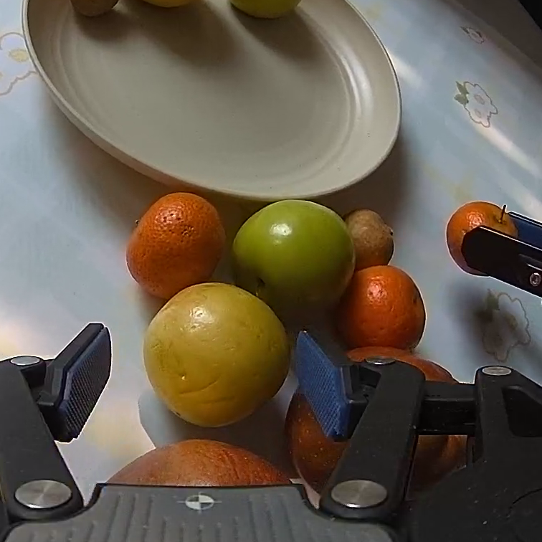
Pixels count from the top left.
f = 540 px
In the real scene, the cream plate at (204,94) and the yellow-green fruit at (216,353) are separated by 144mm, point to point.
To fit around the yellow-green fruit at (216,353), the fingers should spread 43mm.
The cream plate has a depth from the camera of 257mm.
